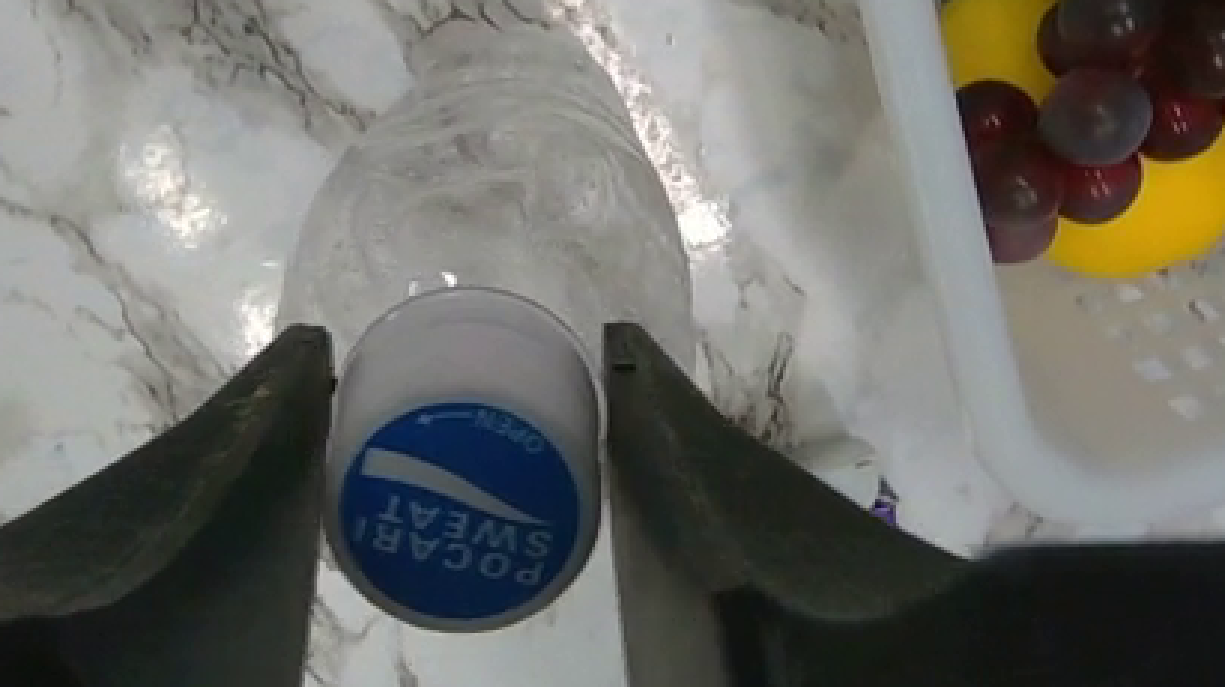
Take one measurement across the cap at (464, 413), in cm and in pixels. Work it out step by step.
True span ≈ 3.7 cm
Endpoints: (459, 631), (468, 288)
Apparent span = √((468 − 459)² + (631 − 288)²) = 343 px
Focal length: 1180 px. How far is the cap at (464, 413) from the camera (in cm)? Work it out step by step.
Depth = focal length × true span / apparent span = 1180 × 3.7 / 343 = 12.7 cm
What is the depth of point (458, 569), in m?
0.125
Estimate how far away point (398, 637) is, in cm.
37.1
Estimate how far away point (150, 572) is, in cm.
7.5
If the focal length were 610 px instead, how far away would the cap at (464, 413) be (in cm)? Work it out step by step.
Depth = focal length × true span / apparent span = 610 × 3.7 / 343 = 6.6 cm
